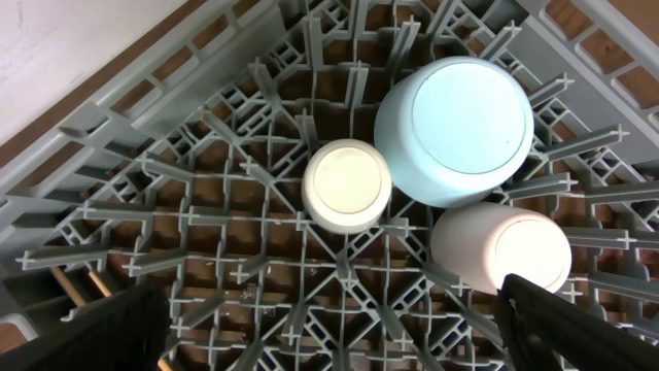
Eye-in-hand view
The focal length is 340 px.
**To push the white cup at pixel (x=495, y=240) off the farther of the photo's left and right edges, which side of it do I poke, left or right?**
Right

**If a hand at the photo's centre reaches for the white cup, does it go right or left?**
Right

